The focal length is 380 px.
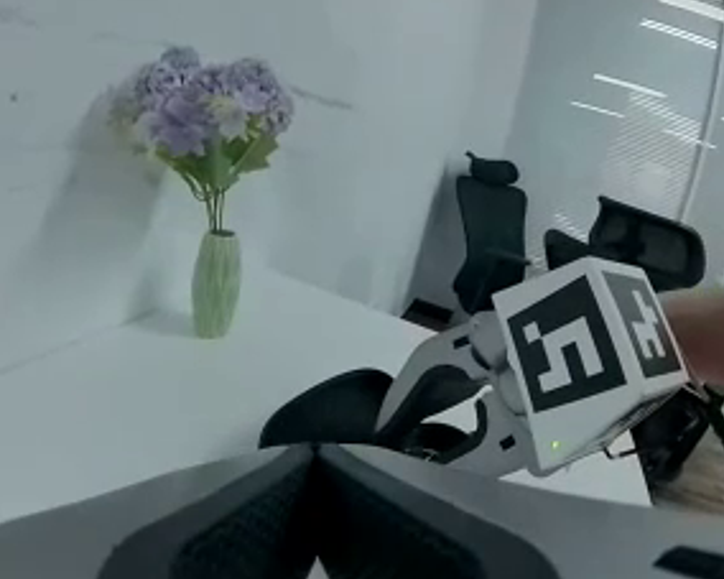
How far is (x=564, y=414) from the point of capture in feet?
0.539

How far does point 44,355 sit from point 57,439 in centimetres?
11.2

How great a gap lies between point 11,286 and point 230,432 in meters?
0.232

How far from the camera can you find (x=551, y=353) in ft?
0.576

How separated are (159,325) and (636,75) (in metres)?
2.422

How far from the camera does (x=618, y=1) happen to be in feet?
5.145

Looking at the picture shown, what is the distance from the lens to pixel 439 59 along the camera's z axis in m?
1.223

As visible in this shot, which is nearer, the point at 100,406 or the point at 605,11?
the point at 100,406

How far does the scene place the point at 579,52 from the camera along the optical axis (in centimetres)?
172.8

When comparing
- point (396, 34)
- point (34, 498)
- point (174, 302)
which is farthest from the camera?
point (396, 34)

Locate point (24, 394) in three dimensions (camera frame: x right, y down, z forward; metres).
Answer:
(-0.289, 0.098, 0.257)

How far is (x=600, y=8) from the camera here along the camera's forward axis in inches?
63.54

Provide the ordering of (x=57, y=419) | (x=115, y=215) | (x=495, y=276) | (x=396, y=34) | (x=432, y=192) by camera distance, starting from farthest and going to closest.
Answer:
1. (x=432, y=192)
2. (x=495, y=276)
3. (x=396, y=34)
4. (x=115, y=215)
5. (x=57, y=419)

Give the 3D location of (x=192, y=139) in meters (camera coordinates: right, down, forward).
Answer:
(-0.138, -0.123, 0.281)

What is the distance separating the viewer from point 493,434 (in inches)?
8.72

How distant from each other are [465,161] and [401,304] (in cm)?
86.5

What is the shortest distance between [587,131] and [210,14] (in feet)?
6.954

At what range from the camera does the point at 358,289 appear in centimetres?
123.7

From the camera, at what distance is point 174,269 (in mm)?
445

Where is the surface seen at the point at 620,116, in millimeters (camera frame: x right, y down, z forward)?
(1407, -893, 1767)

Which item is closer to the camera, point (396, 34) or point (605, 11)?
point (396, 34)

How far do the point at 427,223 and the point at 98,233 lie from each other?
1.787 m

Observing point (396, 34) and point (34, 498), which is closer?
point (34, 498)
